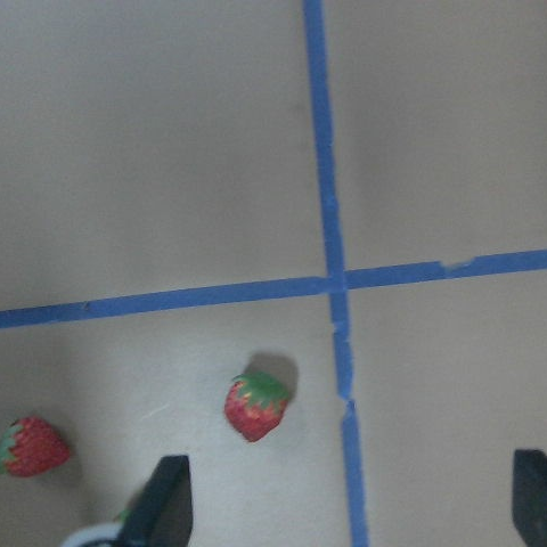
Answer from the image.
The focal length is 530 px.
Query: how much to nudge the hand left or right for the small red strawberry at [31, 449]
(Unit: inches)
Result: 6.2 inches to the left
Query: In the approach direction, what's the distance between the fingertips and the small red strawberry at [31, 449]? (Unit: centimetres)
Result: approximately 10.9 centimetres
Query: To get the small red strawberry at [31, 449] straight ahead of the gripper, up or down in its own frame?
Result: down
